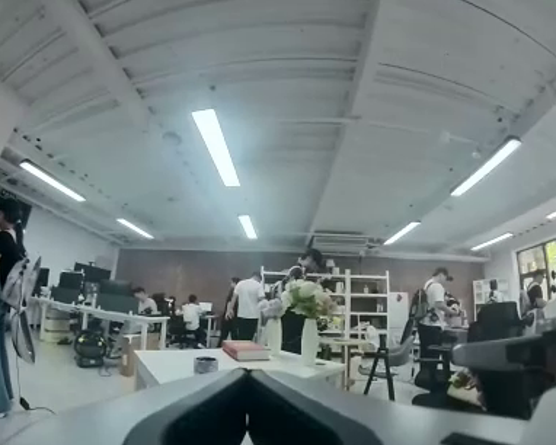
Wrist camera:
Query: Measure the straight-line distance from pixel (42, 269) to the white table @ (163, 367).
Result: ~4.36 metres
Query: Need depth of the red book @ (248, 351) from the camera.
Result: ~0.88 metres
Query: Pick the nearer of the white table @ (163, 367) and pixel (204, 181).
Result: the white table @ (163, 367)
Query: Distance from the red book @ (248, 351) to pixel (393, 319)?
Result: ~4.80 metres
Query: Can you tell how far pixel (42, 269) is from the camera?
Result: ~2.63 metres
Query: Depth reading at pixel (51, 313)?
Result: ~2.40 metres
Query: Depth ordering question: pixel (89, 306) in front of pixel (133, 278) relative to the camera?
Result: yes
